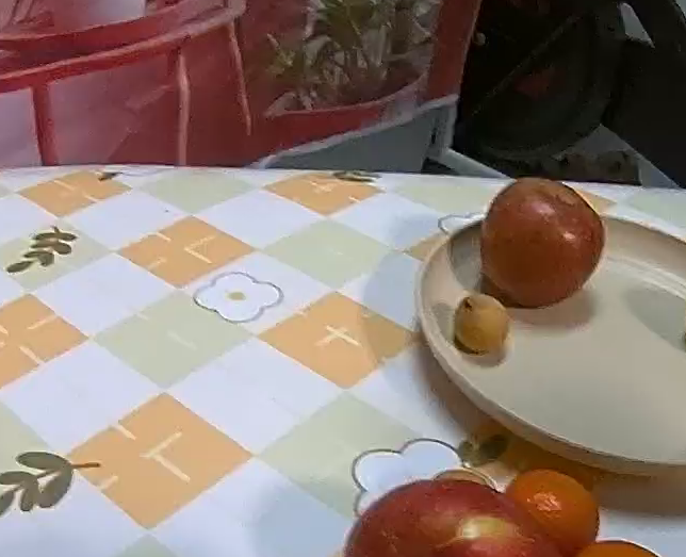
Which one is more distant from the lens: the surface at 291,62 or the surface at 120,411? -> the surface at 291,62
What is the distance between the camera and the surface at 405,468 in inches? -> about 12.3 inches
Distance of the surface at 291,62 relative to the surface at 345,282 in inches? -> about 29.8 inches
Calculate the distance from the surface at 17,504 to the surface at 405,468. Use inches. -> about 6.1 inches
Which object, the surface at 600,456 or the surface at 264,146, has more distance to the camera? -> the surface at 264,146
Figure out whether the surface at 345,282 or the surface at 17,504 is nearer the camera. -> the surface at 17,504
